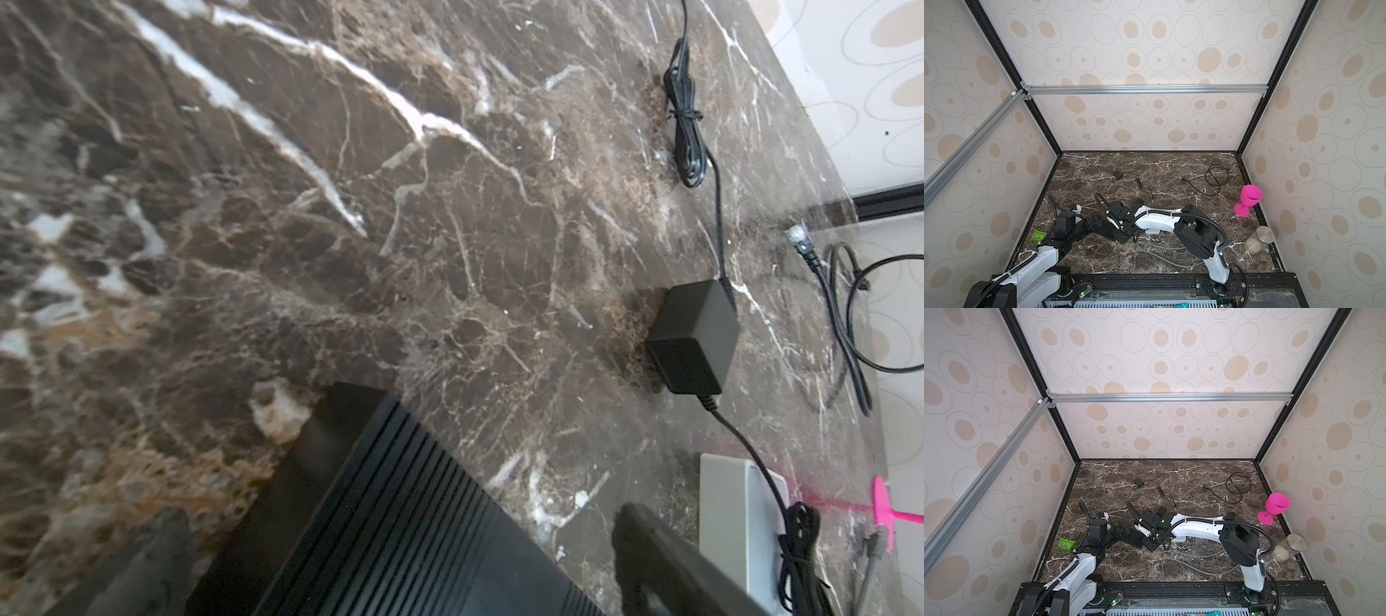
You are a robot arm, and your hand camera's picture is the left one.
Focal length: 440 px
In the approach direction, what's the distance between the fingertips and the black adapter seen at (x=693, y=337)? Round it.
Answer:
about 0.12m
Aligning with the box seen at (x=391, y=569). Lateral correction? Vertical correction? Round it.
Answer:
left 0.00m / down 0.01m
The black adapter seen at (x=693, y=337) is on the left or the right of the end effector?
Answer:
right
